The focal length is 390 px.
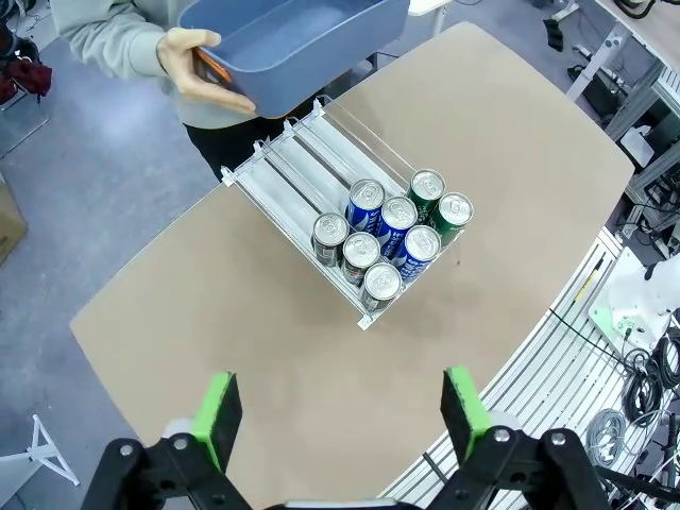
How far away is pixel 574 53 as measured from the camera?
6.656 feet

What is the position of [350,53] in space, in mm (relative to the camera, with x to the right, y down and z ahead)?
(12, -281, 474)

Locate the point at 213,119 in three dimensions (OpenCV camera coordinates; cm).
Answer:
(-26.0, -28.1, 71.0)

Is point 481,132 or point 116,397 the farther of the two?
point 481,132

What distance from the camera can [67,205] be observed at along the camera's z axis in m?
1.617

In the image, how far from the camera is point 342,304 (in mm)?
633

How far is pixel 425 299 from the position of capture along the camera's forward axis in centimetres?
64.0

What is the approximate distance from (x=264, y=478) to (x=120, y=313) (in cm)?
38.4

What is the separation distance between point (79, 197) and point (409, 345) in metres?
1.843

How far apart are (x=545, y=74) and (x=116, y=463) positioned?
2.573 metres

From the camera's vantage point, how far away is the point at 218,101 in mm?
432

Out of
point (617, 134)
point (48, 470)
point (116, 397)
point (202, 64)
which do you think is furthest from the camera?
point (617, 134)

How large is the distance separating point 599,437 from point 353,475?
23.56 inches

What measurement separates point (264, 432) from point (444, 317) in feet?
1.175

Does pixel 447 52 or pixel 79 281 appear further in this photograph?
pixel 79 281

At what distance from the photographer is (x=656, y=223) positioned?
1.523 meters

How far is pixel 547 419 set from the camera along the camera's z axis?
70.6 centimetres

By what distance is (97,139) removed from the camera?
68.41 inches

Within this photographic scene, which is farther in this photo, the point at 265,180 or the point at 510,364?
the point at 510,364

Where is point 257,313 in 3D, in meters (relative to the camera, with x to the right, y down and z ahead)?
(-0.140, 0.093, 0.624)

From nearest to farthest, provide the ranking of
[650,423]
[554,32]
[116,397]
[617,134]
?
1. [116,397]
2. [650,423]
3. [617,134]
4. [554,32]

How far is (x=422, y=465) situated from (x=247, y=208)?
594 millimetres

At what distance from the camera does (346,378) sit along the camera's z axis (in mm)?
599
